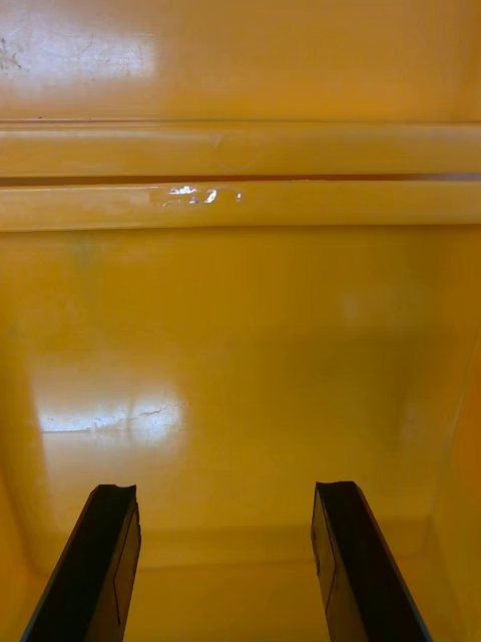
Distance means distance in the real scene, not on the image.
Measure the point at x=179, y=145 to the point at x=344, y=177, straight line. 5.6 centimeters
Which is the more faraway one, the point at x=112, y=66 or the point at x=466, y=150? the point at x=112, y=66
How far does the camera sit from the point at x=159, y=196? 13.3 centimeters
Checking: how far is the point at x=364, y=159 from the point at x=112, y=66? 12.1 centimeters
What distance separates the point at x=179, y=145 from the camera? 12.7 centimeters
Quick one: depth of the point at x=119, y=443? 25.3 centimeters
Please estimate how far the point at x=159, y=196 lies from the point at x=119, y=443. 17.9 centimeters
